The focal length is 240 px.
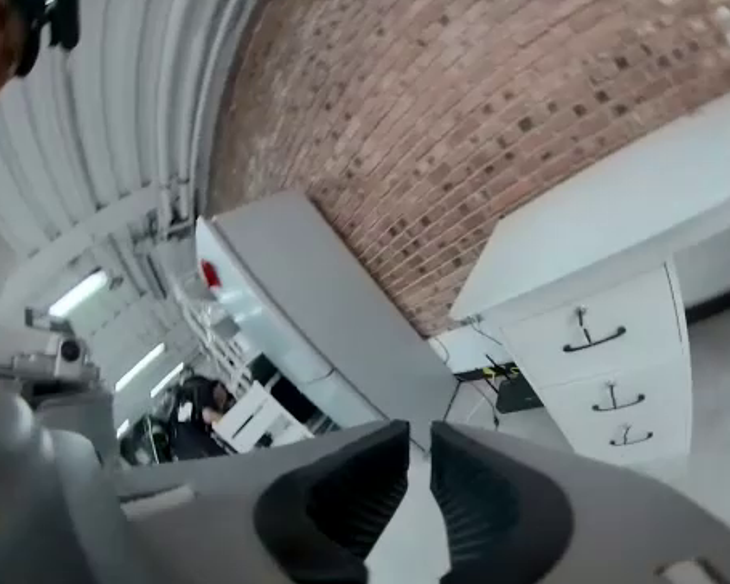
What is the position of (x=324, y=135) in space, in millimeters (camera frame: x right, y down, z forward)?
(-222, -764, 1102)

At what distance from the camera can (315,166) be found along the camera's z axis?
1.24m

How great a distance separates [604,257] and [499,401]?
40.77 inches

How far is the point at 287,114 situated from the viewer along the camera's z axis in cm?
116.2

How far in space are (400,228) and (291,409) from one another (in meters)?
1.70

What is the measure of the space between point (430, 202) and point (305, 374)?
1.00 metres

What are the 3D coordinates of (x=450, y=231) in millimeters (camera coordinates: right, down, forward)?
(357, -263, 978)

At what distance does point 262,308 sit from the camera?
3.337 ft

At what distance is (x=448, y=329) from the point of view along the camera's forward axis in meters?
1.28

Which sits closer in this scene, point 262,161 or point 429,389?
point 429,389

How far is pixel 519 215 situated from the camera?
651 mm

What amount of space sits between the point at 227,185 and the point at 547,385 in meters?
2.44

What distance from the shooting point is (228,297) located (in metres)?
1.20

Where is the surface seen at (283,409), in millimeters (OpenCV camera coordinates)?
(-537, 731, 1445)

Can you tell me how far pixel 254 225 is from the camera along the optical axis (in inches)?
42.38

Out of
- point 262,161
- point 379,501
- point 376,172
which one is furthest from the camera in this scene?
point 262,161

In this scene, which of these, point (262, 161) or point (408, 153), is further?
point (262, 161)

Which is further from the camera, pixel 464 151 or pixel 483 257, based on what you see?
pixel 464 151

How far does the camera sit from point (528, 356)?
0.40 metres

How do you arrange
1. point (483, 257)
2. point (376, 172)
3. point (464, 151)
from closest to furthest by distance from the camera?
1. point (483, 257)
2. point (464, 151)
3. point (376, 172)

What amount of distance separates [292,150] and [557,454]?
5.128 ft

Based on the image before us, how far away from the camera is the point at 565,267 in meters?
0.25

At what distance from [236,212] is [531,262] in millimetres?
1155
